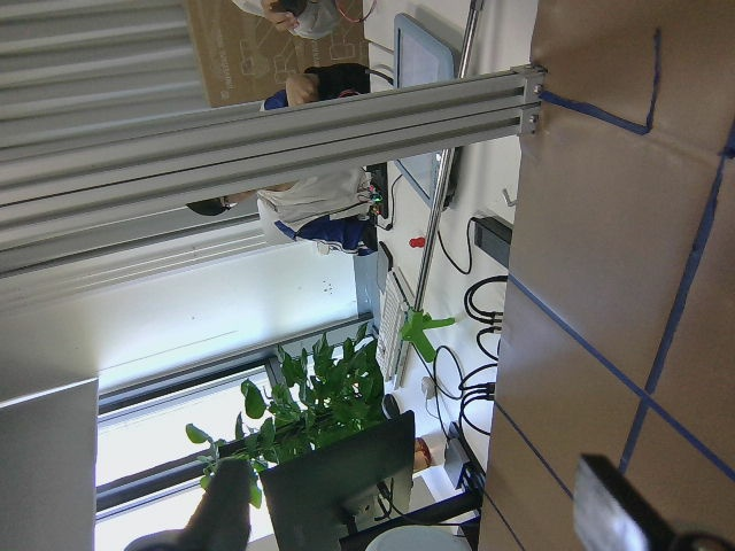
Input: What is the depth value of the spot at pixel <685, 502>?
(A) 8.6 centimetres
(B) 15.5 centimetres
(C) 51.2 centimetres
(D) 28.2 centimetres
Output: (C)
Input: Estimate the true distance between the spot at pixel <294, 512> and the spot at pixel <276, 476>.
(A) 13.9 centimetres
(B) 8.9 centimetres
Output: (A)
Input: What's the depth of the spot at pixel <276, 476> in this frame?
(A) 97.6 centimetres
(B) 57.1 centimetres
Output: (A)
Input: Camera-to-spot at pixel <439, 62> range?
(A) 42.4 centimetres
(B) 81.5 centimetres
(C) 22.1 centimetres
Output: (B)
